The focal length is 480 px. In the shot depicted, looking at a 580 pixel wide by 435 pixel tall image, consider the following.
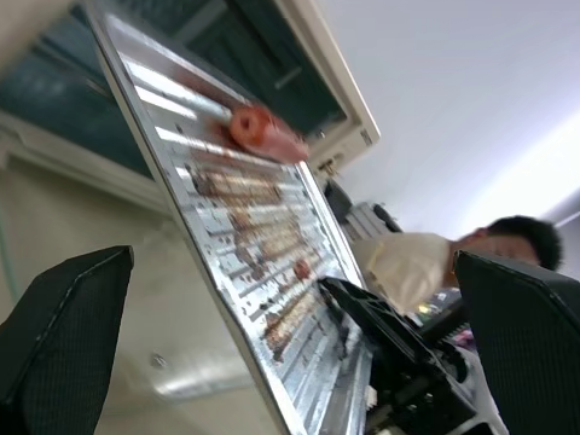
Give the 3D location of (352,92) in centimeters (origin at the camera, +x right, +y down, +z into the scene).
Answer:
(5.3, -10.9, 42.0)

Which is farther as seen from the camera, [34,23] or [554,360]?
[34,23]

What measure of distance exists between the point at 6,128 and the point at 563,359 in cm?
26.7

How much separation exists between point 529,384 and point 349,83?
0.37m

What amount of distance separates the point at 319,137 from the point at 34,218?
0.27 m

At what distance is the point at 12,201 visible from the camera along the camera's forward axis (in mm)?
227

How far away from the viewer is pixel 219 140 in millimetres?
239

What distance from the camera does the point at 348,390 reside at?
22.3cm

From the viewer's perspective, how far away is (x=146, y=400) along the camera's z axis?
0.760 feet

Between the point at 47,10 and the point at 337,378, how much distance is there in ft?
0.69

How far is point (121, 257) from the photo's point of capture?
9.5 cm

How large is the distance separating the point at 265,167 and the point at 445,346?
150 millimetres

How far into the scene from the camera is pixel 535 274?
81 mm

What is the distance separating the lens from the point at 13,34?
0.20 metres

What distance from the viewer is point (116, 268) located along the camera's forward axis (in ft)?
0.30

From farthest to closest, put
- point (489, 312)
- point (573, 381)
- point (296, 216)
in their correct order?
1. point (296, 216)
2. point (489, 312)
3. point (573, 381)

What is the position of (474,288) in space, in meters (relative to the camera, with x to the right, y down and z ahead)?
(0.037, 0.015, 0.099)

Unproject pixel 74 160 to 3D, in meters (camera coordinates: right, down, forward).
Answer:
(-0.129, -0.035, 0.277)

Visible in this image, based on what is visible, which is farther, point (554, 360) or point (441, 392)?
point (441, 392)

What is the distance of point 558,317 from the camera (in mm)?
70

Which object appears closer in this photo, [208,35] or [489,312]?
[489,312]

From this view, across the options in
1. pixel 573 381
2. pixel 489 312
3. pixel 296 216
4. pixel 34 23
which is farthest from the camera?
pixel 296 216
